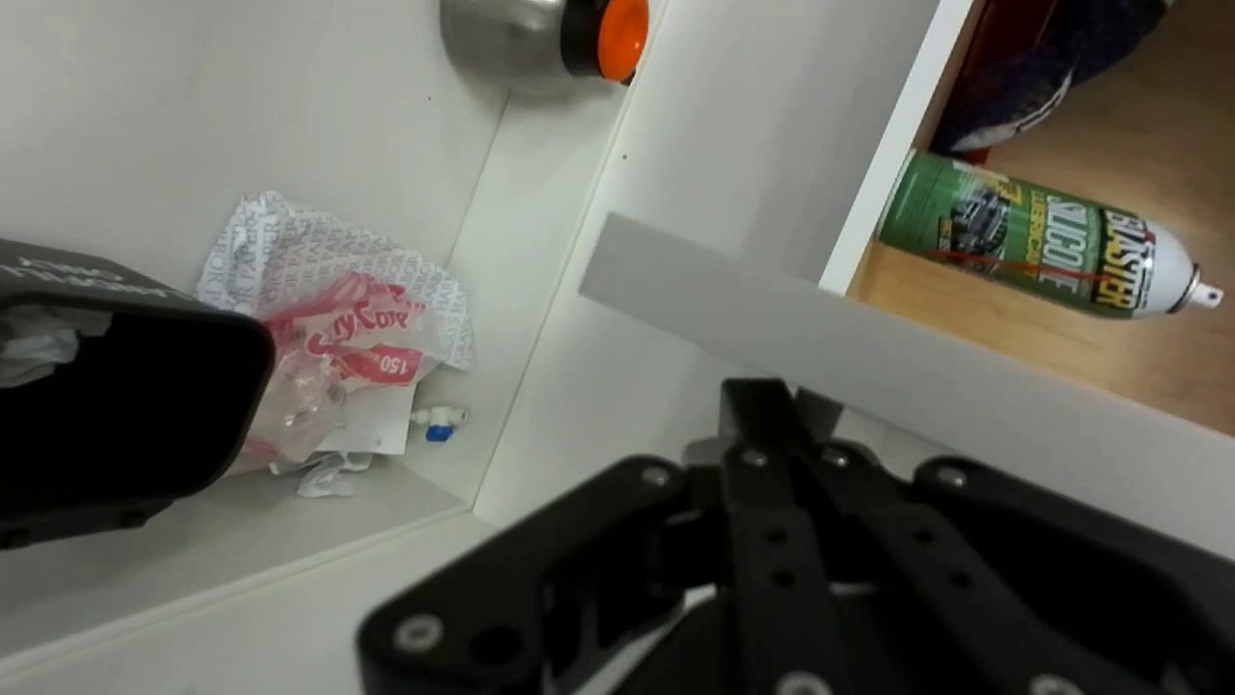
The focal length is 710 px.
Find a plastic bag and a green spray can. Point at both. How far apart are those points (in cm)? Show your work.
Plastic bag: pixel (357, 329), depth ≈ 65.6 cm
Green spray can: pixel (1042, 236), depth ≈ 42.2 cm
Difference in the image plane ≈ 49.7 cm
Depth difference = 65.6 − 42.2 = 23.4 cm
Total distance = √(difference in the image plane² + depth difference²) = √(49.7² + 23.4²) = 54.9 cm
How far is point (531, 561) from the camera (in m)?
0.098
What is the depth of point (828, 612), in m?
0.081
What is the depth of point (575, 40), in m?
0.695
